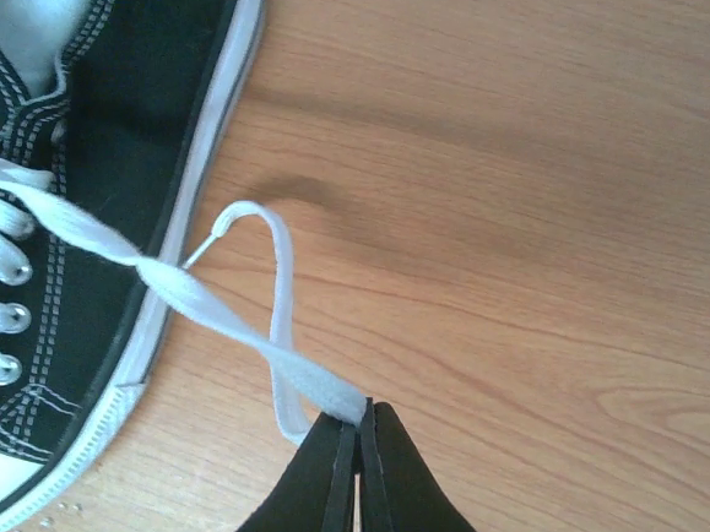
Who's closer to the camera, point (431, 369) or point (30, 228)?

Point (30, 228).

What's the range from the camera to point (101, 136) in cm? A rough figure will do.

Approximately 16 cm.

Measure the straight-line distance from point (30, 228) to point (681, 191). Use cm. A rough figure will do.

Approximately 23 cm.

